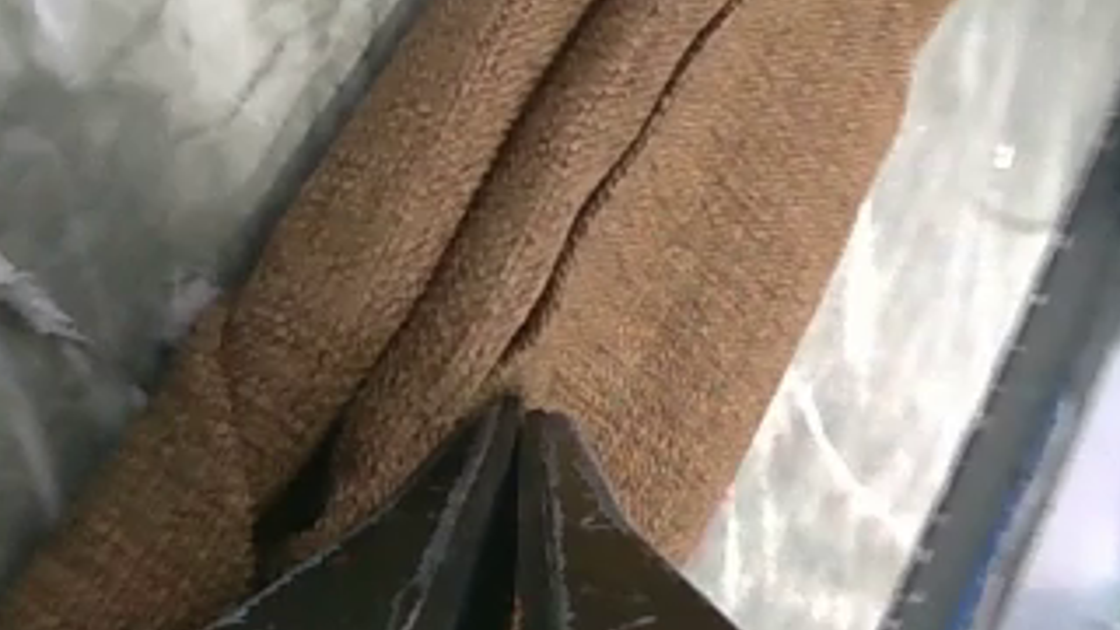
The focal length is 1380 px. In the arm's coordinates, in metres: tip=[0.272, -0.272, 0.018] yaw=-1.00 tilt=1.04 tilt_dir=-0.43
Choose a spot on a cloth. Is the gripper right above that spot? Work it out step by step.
Cloth: at (586, 197)
Spot straight below the gripper: (439, 412)
Gap right in the image: about 0.007 m
Gap up in the image: about 0.028 m
Image right, in the arm's axes = (cos(yaw), sin(yaw)) = (cos(-1.00), sin(-1.00)) = (0.540, -0.841)
Image up, in the arm's axes = (-sin(yaw), cos(yaw)) = (0.841, 0.540)
Move = gap right * image right + gap up * image up = 0.007 * (0.540, -0.841) + 0.028 * (0.841, 0.540) = (0.027, 0.009) m
Goal = tip + move = (0.272, -0.272) + (0.027, 0.009) = (0.299, -0.263) m
Distance to move = sqrt(0.027^2 + 0.009^2) = 0.028 m
Lined up (within 0.02 m)? 0.028 >= 0.02, so no
